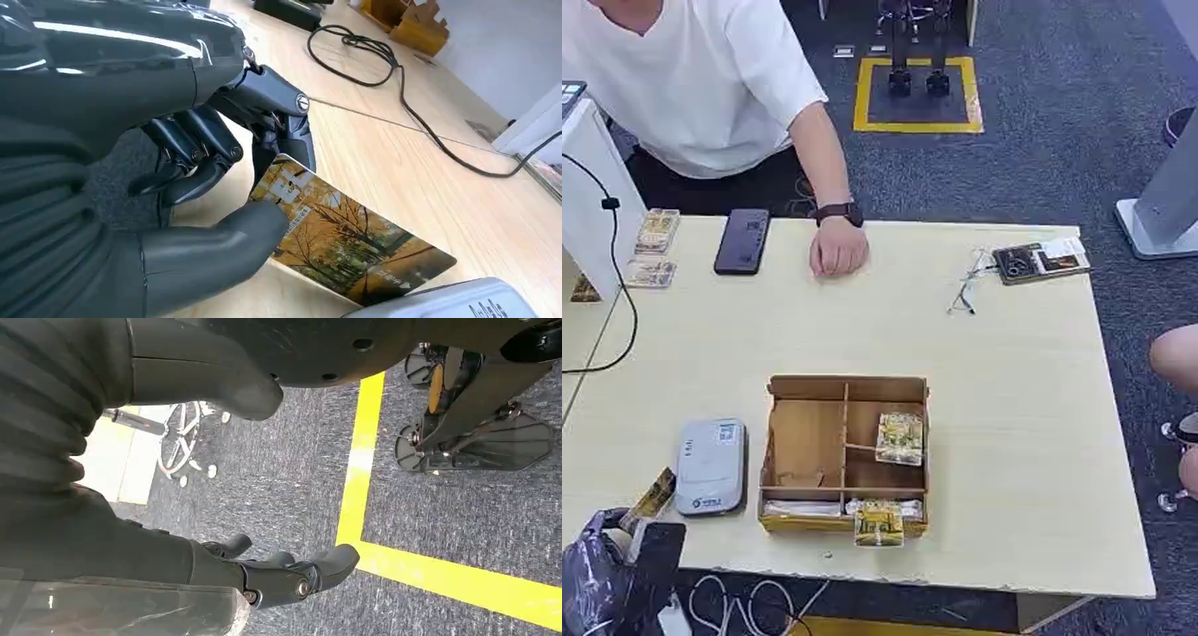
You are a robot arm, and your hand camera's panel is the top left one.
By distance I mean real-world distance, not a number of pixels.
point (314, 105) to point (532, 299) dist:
22.2 centimetres
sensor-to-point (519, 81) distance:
53.7 centimetres
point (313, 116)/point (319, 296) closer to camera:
Point (319, 296)
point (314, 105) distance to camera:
26.8 centimetres
